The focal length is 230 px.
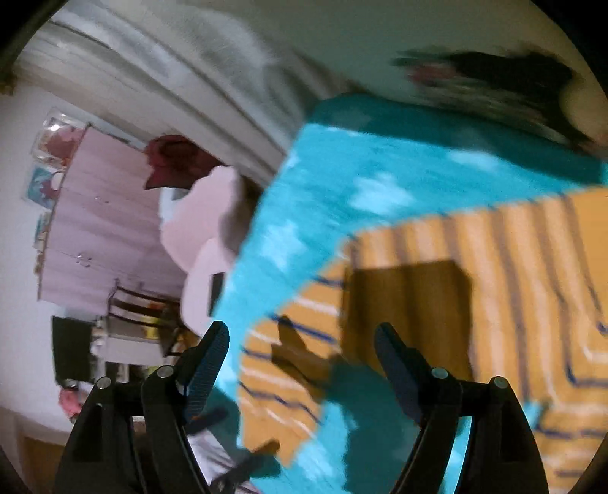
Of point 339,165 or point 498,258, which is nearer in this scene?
point 498,258

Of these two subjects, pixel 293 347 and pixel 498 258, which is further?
pixel 293 347

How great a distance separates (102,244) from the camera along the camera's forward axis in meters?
1.067

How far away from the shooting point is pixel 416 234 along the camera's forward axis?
16.7 cm

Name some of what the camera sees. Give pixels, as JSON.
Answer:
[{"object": "pillow", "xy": [490, 82]}, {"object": "wall", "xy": [19, 247]}]

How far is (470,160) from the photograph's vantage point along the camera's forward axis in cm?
14.8

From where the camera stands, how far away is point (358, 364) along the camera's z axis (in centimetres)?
16.6

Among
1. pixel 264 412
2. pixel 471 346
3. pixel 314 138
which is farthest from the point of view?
pixel 314 138

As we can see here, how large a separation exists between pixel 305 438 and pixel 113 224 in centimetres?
149.4

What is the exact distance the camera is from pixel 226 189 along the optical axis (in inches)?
26.54

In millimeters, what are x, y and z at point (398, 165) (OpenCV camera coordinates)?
(90, -88, 190)

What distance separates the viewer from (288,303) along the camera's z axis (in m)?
0.215

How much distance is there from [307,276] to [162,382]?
162 millimetres

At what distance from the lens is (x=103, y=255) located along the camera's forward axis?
1105 mm

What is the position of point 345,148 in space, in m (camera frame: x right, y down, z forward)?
(0.048, -0.121, 0.229)

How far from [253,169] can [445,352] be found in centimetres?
72.8

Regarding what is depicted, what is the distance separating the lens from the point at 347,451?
0.469ft

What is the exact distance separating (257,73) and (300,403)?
1.130 ft
